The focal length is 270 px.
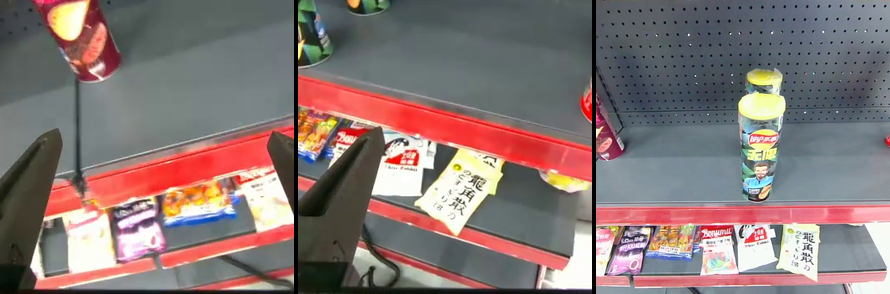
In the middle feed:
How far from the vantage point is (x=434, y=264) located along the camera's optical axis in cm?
96.7

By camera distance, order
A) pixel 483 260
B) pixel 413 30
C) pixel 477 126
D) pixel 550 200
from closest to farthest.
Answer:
pixel 477 126 < pixel 413 30 < pixel 550 200 < pixel 483 260

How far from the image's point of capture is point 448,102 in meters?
0.29

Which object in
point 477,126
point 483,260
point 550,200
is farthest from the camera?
point 483,260

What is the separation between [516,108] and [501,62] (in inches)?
3.10

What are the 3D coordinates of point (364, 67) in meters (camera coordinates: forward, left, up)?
(0.335, 0.095, 0.095)

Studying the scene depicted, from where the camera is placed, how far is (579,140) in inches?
10.17

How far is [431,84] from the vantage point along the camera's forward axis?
0.31 metres

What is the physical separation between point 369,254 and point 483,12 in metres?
0.95

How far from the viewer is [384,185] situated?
0.69m

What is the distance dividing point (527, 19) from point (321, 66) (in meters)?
0.28

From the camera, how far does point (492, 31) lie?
37.1 centimetres

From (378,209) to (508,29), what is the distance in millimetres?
529

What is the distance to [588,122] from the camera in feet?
0.88

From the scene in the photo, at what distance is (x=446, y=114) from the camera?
293 millimetres

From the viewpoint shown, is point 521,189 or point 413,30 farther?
point 521,189

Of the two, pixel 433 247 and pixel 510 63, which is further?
pixel 433 247

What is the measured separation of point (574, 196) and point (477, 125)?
497 mm

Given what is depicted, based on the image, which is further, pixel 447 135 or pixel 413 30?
pixel 413 30

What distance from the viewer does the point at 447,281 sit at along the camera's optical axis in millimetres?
1013

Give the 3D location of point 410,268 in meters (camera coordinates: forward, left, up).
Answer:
(1.039, 0.128, -0.457)

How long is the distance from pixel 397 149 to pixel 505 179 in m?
0.29

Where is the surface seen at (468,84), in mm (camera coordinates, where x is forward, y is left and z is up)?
(308, -27, 70)
